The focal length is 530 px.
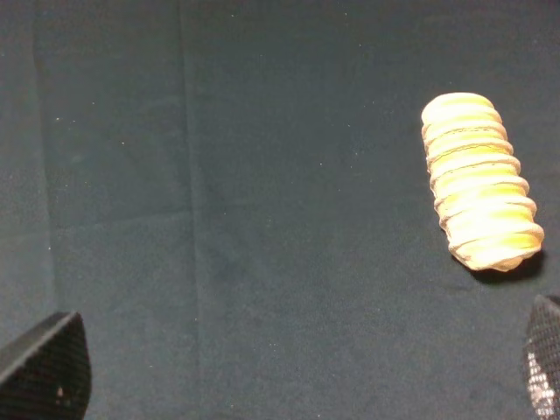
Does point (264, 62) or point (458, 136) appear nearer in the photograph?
point (458, 136)

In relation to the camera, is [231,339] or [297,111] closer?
[231,339]

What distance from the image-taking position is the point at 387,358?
0.35 meters

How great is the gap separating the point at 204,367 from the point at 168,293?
5.7 centimetres

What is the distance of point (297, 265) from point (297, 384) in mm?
81

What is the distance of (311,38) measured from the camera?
492 mm

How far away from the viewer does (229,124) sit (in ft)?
1.45

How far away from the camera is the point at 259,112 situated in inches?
17.65

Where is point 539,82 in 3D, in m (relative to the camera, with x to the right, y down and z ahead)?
(0.225, -0.108, 0.465)

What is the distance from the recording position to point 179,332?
0.35 meters

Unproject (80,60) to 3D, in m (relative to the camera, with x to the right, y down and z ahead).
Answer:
(-0.176, -0.130, 0.476)

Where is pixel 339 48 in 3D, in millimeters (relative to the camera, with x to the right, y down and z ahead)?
(55, -144, 486)

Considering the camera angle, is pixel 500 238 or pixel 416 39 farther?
pixel 416 39

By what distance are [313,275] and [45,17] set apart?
35.6 cm

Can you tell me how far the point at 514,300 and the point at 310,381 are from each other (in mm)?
151

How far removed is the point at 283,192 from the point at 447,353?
16.2 cm

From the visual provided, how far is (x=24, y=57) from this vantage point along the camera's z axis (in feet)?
1.57

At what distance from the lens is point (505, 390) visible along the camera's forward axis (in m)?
0.34

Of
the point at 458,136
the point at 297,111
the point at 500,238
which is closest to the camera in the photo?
the point at 500,238

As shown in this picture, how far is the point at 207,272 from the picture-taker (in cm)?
37.6

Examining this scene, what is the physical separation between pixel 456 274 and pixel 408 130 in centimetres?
12.8

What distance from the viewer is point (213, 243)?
38.7cm

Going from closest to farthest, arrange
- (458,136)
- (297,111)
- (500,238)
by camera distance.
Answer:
1. (500,238)
2. (458,136)
3. (297,111)
